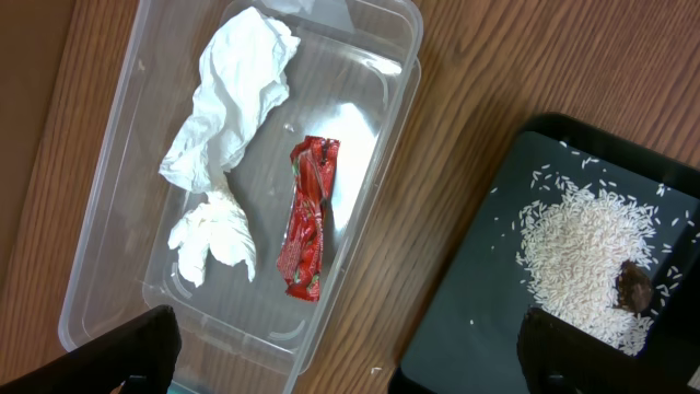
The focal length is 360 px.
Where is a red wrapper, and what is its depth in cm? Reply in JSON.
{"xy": [314, 153], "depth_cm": 30.7}
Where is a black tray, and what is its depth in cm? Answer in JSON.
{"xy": [461, 359], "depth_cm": 32.0}
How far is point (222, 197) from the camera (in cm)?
31.3
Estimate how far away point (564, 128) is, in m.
0.283
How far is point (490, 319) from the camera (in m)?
0.312
